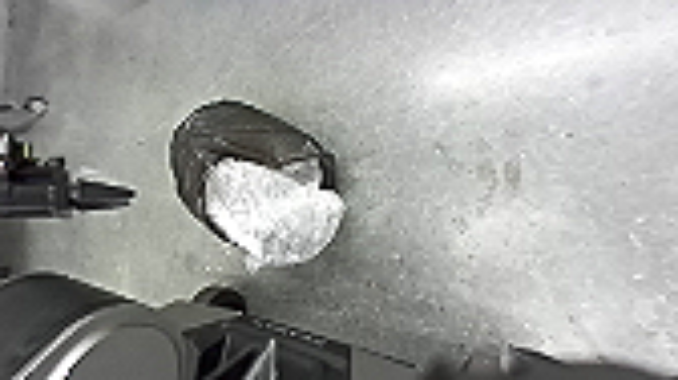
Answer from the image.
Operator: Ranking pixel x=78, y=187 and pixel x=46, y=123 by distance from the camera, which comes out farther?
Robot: pixel x=46, y=123
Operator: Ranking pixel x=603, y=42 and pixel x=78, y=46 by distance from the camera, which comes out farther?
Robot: pixel x=78, y=46
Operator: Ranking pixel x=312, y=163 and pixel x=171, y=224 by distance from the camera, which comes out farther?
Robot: pixel x=171, y=224
